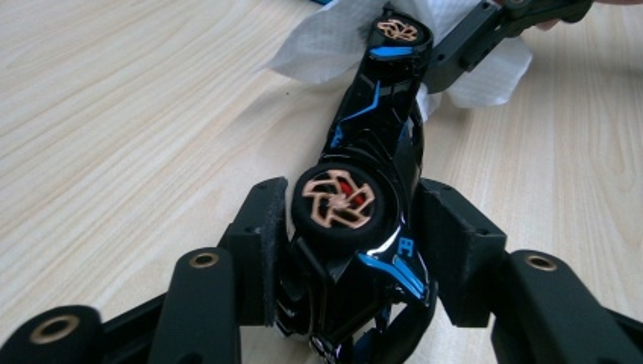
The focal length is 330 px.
### Compare the depth of point (575,126) and point (294,15); which is closer to the camera? Use a full sentence.
Of point (575,126) and point (294,15), the camera is closer to point (575,126).

### how far away is point (584,275) from the camera in this shot
Tell me briefly.
Point (584,275) lies at roughly 14.4 centimeters from the camera.

### For this photo, is point (627,18) or point (346,58) closer to the camera? Use a full sentence.
Comparing point (627,18) and point (346,58), the smaller distance from the camera belongs to point (346,58).

### What's the camera depth reading for point (517,326)? Tell me briefly.
Point (517,326) lies at roughly 6.2 centimeters from the camera.

### Find the depth of point (175,191). Tell me briefly.
The camera depth at point (175,191) is 15.2 centimeters.

### how far between point (294,15) and point (627,18)
Tell me briefly.
As the crow flies, point (294,15) to point (627,18) is 32.4 centimeters.

